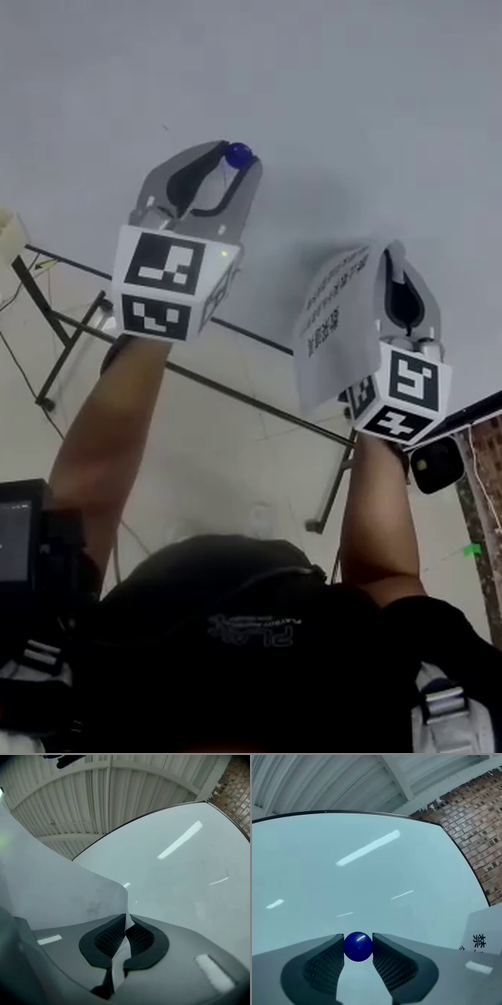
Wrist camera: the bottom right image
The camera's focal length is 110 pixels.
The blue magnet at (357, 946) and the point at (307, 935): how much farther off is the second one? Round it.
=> It's 3 cm farther away.
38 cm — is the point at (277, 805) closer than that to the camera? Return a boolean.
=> false
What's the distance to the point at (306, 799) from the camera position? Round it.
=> Around 101 cm.
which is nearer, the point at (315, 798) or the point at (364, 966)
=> Closer: the point at (364, 966)
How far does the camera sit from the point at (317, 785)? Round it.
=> Somewhere near 93 cm.
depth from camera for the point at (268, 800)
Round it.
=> Maybe 74 cm.
